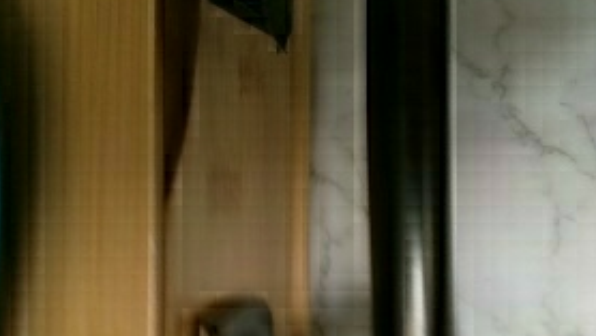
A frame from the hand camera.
**Which has the lower depth value, the spot at (x=288, y=268) or the spot at (x=41, y=172)? Tell me briefly.**
It's the spot at (x=41, y=172).

**Which sits in front relative to the camera, the spot at (x=69, y=3) or the spot at (x=224, y=281)? Tell me briefly.**
the spot at (x=69, y=3)

**What's the depth of the spot at (x=91, y=110) in this frame? No need to be exact. Tell me briefly.**
That's 5 inches.

**Range to the spot at (x=185, y=22)? No need to be exact. Tell me briefly.**
It's roughly 6 inches from the lens.

**Depth to the spot at (x=406, y=266), please. No need to be exact. Tell me briefly.**
6 inches, roughly.

**What distance separates the spot at (x=41, y=172) from the spot at (x=185, y=22)? No need to be exact. Tell me briefly.**
The distance is about 2 inches.

**The spot at (x=224, y=281) from the spot at (x=69, y=3), distance? No need to be exact. Tell me briefly.**
About 3 inches apart.

